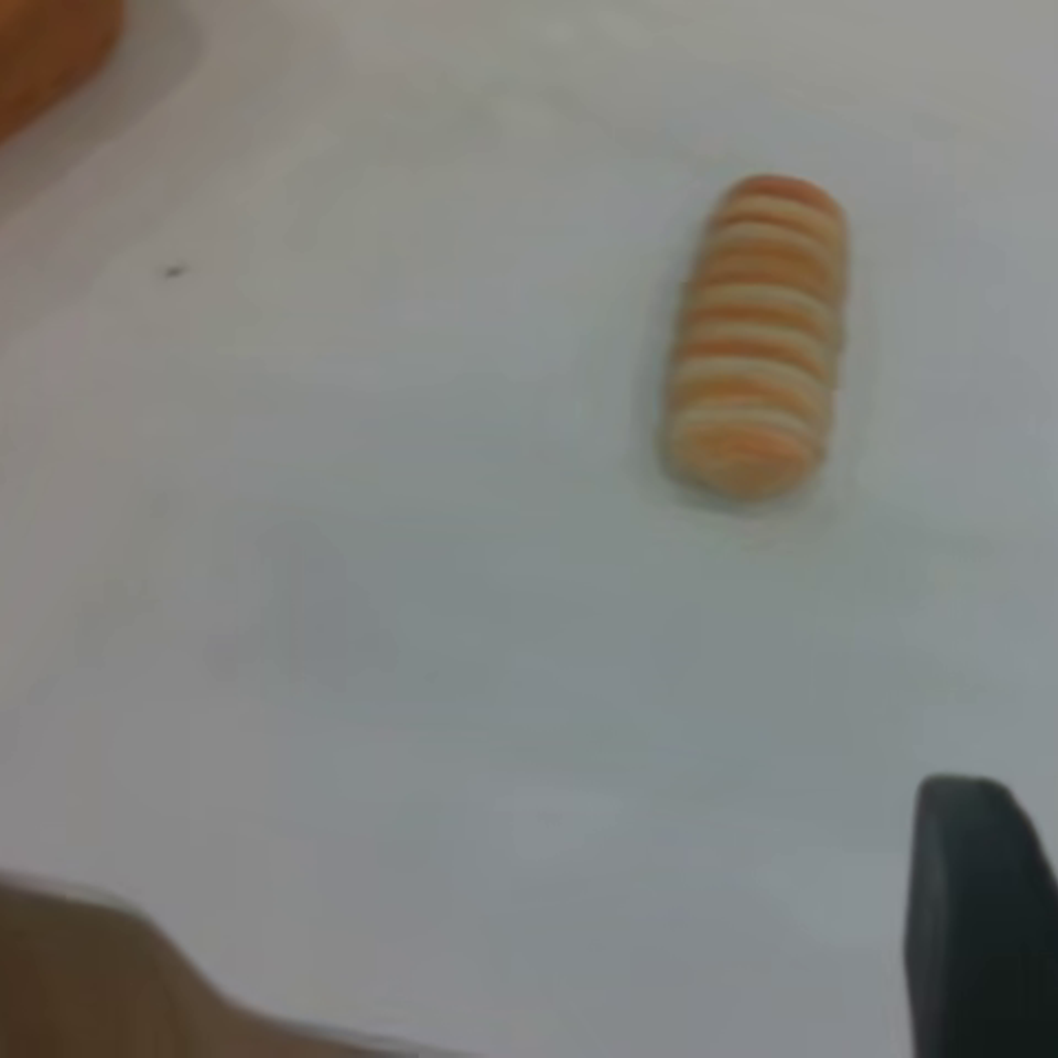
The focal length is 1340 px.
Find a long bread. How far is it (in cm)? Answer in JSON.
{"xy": [757, 333], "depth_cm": 49.0}
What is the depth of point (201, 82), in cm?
58.7
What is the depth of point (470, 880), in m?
0.419
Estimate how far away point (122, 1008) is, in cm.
39.2
